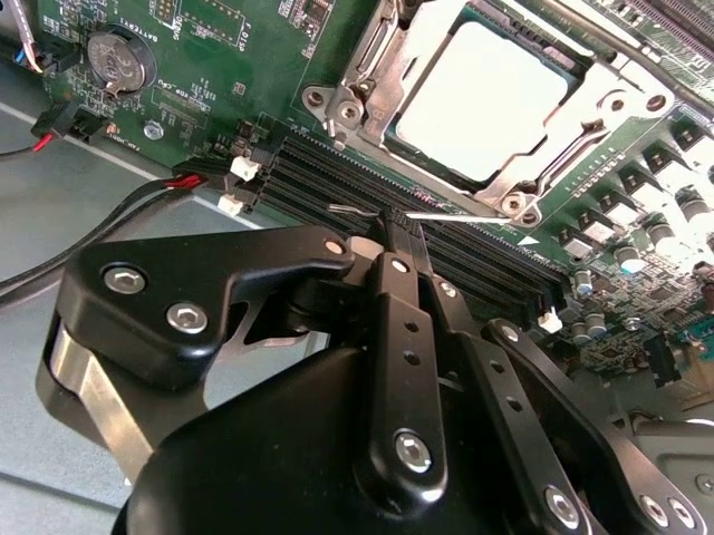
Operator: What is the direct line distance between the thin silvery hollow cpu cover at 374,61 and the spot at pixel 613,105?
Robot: About 7.4 cm.
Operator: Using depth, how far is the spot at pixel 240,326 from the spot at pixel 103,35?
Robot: About 11.7 cm.
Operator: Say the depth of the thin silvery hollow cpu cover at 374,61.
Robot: About 13.5 cm.
